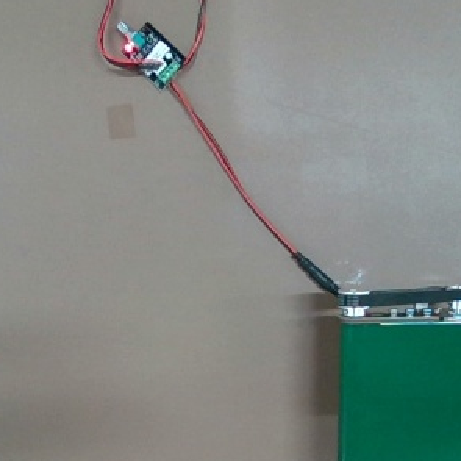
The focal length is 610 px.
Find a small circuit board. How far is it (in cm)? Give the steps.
Pixel: (144, 46)
Edges: (121, 22), (174, 75)
Size in the image = sqrt((174 - 121)^2 + (75 - 22)^2) = 75 px
Real size ≈ 6.7 cm
Depth = focal length * real size / size in the image = 610 * 6.7 / 75 = 54.5 cm
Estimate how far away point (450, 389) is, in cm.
50.5
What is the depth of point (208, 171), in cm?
55.1
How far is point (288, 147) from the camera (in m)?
0.548
